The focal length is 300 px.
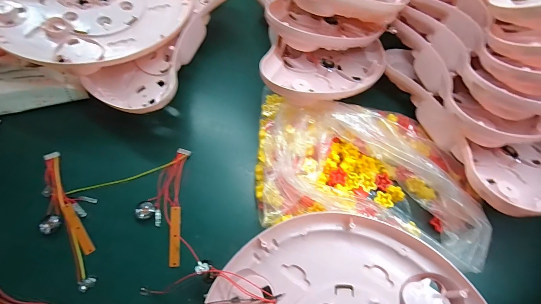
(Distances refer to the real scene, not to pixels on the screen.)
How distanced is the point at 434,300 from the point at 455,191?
5.37 inches

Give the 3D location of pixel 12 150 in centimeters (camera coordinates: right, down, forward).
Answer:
(-39.6, -0.2, 45.4)

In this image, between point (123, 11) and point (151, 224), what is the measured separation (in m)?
0.369

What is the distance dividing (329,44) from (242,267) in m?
0.345

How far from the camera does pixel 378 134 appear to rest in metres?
0.425

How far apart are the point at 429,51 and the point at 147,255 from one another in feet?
1.731

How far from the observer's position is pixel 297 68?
0.486 m

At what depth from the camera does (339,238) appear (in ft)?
1.254

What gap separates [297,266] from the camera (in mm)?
373

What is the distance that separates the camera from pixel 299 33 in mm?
444

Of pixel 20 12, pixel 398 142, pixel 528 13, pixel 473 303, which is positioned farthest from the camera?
pixel 20 12

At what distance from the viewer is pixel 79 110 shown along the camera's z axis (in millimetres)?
496

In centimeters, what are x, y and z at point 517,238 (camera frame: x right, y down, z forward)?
(41.7, 14.6, 50.1)

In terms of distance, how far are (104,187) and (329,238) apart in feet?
1.092

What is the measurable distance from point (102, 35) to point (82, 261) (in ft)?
1.156

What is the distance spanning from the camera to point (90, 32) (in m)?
0.486

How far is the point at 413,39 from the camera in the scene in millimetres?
525

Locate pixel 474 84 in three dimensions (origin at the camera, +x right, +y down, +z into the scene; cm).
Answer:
(24.6, -8.1, 35.7)

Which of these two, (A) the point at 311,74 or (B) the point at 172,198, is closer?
(B) the point at 172,198

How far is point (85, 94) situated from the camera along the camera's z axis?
49.7 cm

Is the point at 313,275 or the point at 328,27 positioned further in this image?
the point at 328,27

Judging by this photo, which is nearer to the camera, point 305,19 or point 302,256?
point 302,256

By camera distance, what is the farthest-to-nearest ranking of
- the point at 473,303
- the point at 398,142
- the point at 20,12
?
the point at 20,12
the point at 398,142
the point at 473,303
